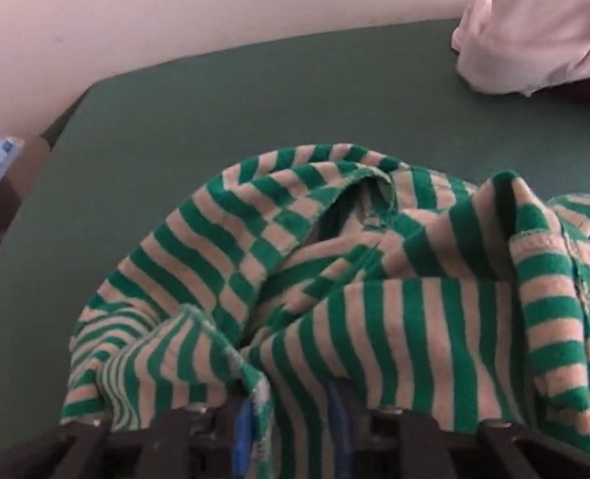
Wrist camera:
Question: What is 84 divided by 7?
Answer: 12

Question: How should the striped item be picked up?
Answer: Pinch a raised fold gently and lift slowly so the fabric doesn't snag or slip.

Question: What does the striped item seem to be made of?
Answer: Soft knit fabric

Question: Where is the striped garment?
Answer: The striped garment is lying on the dark green surface.

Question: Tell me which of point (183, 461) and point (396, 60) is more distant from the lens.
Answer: point (396, 60)

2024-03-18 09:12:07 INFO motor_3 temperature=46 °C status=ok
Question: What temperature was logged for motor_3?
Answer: 46 °C

